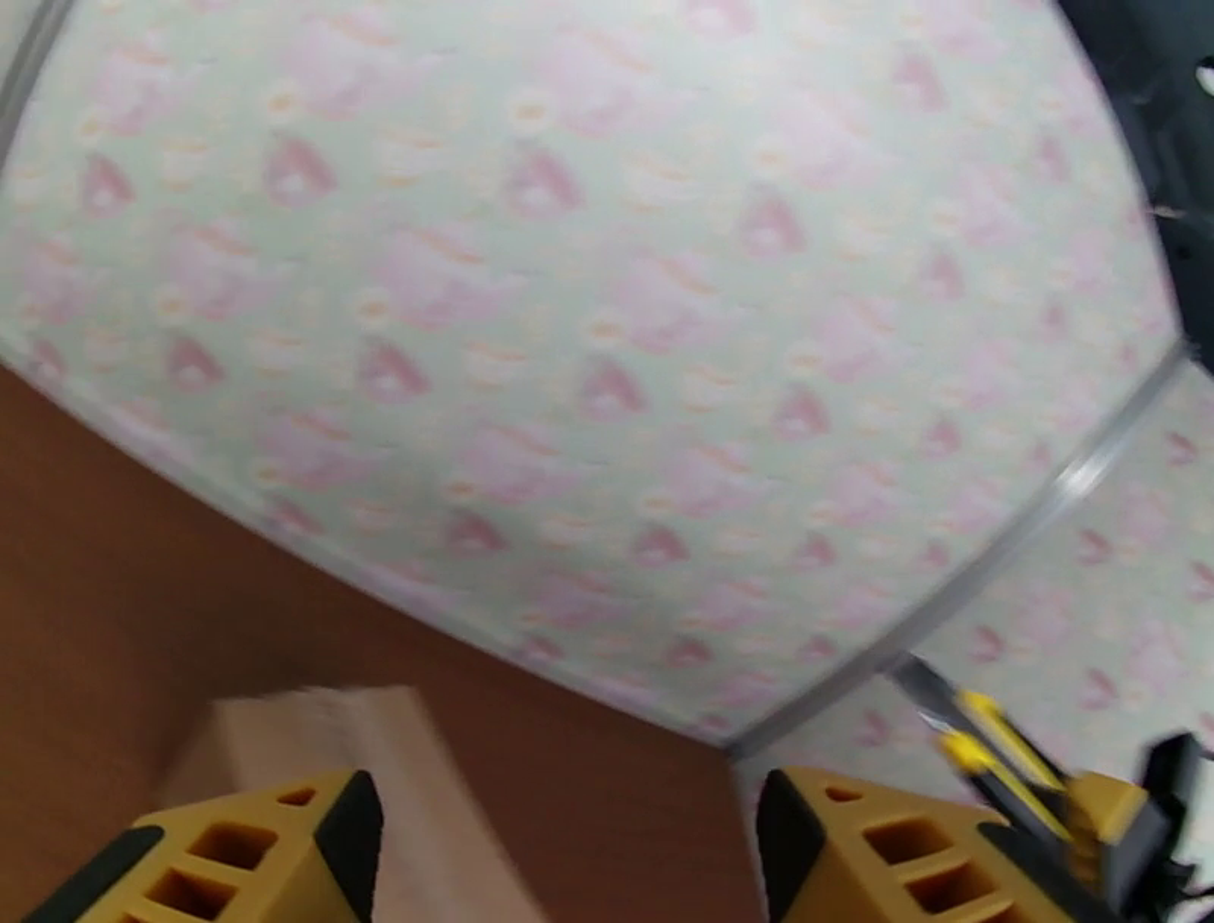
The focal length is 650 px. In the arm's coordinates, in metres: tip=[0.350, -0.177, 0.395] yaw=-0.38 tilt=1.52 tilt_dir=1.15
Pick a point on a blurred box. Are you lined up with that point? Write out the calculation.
Blurred box: at (357, 744)
Going straight down, the gripper lands: below the picture
Gap right in the picture ~ 0.038 m
Gap up in the picture ~ 0.131 m
Picture right, in the arm's axes = (cos(yaw), sin(yaw)) = (cos(-0.38), sin(-0.38)) = (0.929, -0.371)
Picture up, in the arm's axes = (-sin(yaw), cos(yaw)) = (0.371, 0.929)
Move = gap right * picture right + gap up * picture up = 0.038 * (0.929, -0.371) + 0.131 * (0.371, 0.929) = (0.084, 0.108) m
Goal = tip + move = (0.350, -0.177) + (0.084, 0.108) = (0.434, -0.069) m
Length of the move = sqrt(0.084**2 + 0.108**2) = 0.137 m
Lined up (within 0.02 m)? 0.137 >= 0.02, so no
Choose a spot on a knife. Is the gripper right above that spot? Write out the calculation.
Knife: at (987, 738)
Going straight down, the gripper lands: below the picture
Gap right in the picture ~ 0.185 m
Gap up in the picture ~ 0.060 m
Picture right, in the arm's axes = (cos(yaw), sin(yaw)) = (cos(-0.38), sin(-0.38)) = (0.929, -0.371)
Picture up, in the arm's axes = (-sin(yaw), cos(yaw)) = (0.371, 0.929)
Move = gap right * picture right + gap up * picture up = 0.185 * (0.929, -0.371) + 0.060 * (0.371, 0.929) = (0.194, -0.013) m
Goal = tip + move = (0.350, -0.177) + (0.194, -0.013) = (0.544, -0.190) m
Length of the move = sqrt(0.194**2 + (-0.013)**2) = 0.194 m
Lined up (within 0.02 m)? 0.194 >= 0.02, so no
